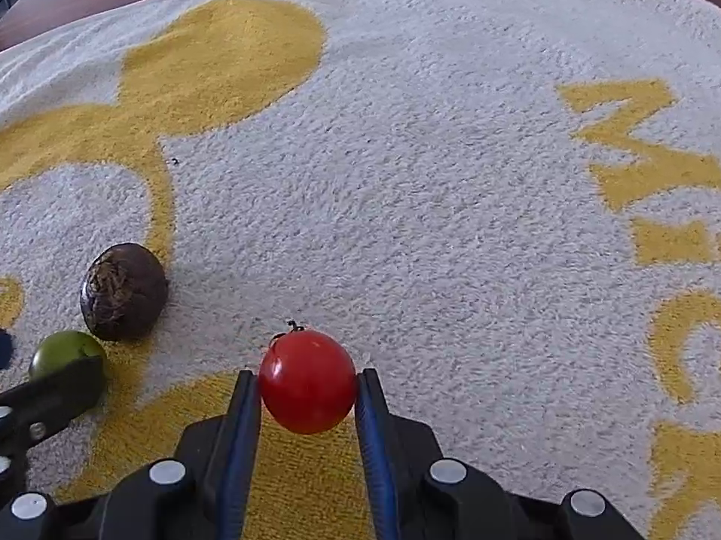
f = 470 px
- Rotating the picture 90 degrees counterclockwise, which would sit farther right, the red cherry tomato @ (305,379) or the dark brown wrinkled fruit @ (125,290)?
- The red cherry tomato.
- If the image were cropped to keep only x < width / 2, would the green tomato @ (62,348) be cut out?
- No.
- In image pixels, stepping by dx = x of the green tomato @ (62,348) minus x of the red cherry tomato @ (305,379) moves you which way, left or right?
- Left.
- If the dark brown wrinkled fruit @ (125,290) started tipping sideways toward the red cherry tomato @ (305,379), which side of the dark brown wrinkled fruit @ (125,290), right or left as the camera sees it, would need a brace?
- Right.
